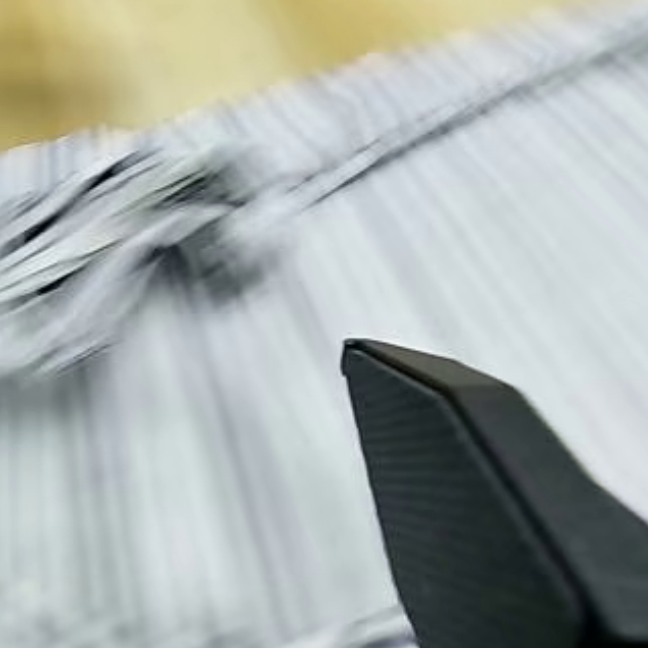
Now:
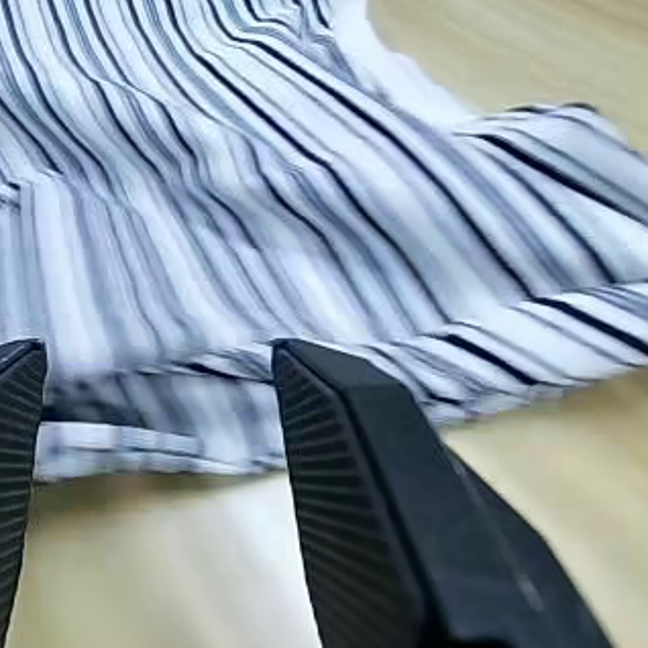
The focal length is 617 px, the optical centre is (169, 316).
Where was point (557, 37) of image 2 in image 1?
out of view
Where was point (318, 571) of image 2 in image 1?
on the gripper
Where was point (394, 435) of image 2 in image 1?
on the gripper
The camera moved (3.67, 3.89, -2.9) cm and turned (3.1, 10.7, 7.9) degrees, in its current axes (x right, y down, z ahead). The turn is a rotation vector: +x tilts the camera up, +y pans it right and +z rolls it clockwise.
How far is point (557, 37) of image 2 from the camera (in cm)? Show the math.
Same point in image 1: out of view, so can't triangulate
Depth by eye ≈ 26.2 cm
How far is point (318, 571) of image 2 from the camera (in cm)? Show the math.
Same point in image 1: it moves with the camera, so can't triangulate
Depth by eye ≈ 7.7 cm
